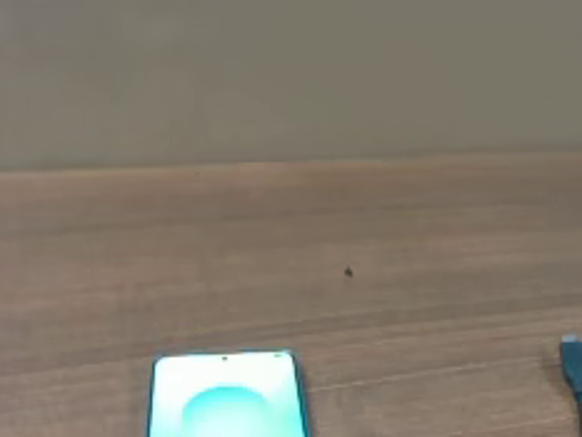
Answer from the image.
[INFO] spatial distance the surface at (261,435) to the surface at (325,141): 331 mm.
[INFO] farther from camera (the surface at (41,41) vs the surface at (261,435)): The surface at (41,41).
[INFO] the surface at (166,348) or the surface at (325,141) in front: The surface at (166,348).
[INFO] the surface at (241,96) z distance from camera: 615 mm.
[INFO] the surface at (445,240) depth estimate: 528 mm.
